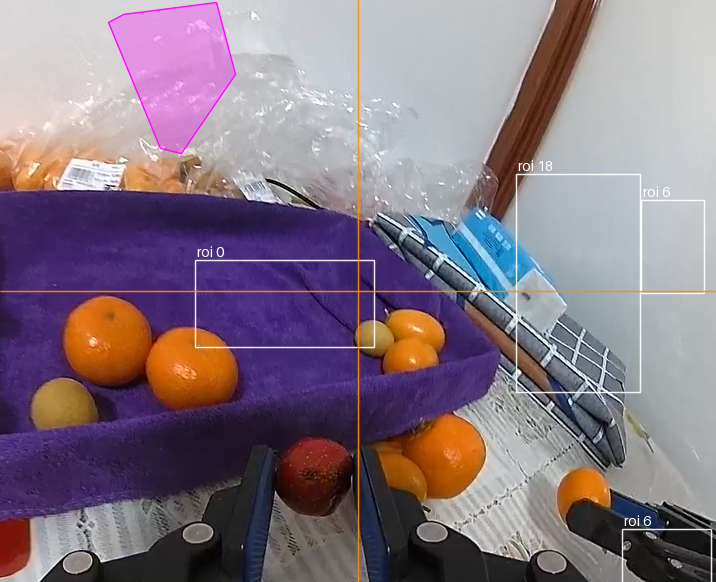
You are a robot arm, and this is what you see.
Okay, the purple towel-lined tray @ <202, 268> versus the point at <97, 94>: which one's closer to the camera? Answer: purple towel-lined tray @ <202, 268>
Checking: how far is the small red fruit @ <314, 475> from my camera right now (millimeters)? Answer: 104
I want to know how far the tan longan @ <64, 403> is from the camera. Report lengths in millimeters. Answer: 109
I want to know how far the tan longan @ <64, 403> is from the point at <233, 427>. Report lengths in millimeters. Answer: 65
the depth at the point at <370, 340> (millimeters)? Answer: 251
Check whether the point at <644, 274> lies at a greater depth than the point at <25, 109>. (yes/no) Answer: yes
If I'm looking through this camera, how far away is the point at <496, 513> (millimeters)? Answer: 191
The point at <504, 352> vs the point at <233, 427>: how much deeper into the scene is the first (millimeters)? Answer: 203
